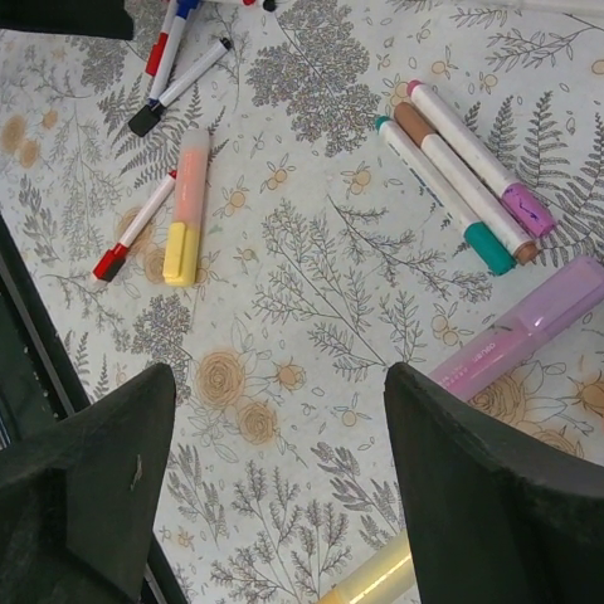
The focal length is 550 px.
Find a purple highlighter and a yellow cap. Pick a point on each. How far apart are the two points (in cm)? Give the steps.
Purple highlighter: at (578, 286), depth ≈ 26.1 cm
Yellow cap: at (181, 246), depth ≈ 38.7 cm
Difference in the image plane ≈ 21.7 cm
Depth difference = 38.7 - 26.1 = 12.6 cm
Straight-line distance = √(difference in the image plane² + depth difference²) = √(21.7² + 12.6²) = 25.1 cm
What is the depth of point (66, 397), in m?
0.45
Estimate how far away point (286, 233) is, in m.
0.37
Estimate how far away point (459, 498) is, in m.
0.09
